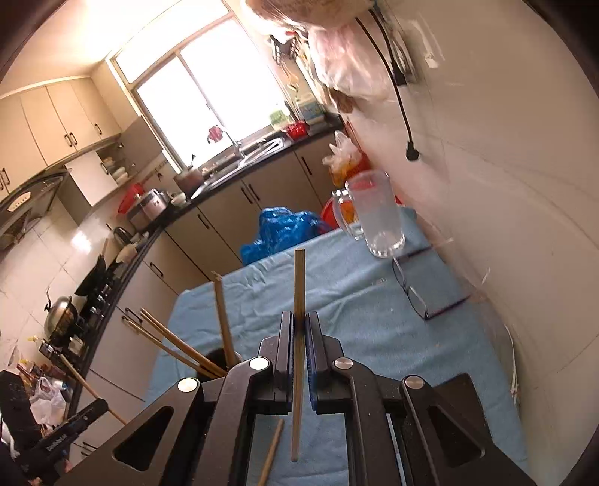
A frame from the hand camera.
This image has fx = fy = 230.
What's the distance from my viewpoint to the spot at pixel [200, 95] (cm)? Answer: approximately 144.9 centimeters
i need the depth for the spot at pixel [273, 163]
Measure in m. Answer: approximately 1.293 meters
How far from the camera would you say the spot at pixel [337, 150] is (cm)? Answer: approximately 102.0 centimeters
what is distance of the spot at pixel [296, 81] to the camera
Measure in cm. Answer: approximately 128.4 centimeters
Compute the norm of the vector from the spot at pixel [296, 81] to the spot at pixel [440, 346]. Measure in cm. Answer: approximately 173.5 centimeters
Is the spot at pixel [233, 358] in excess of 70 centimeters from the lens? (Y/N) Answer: N
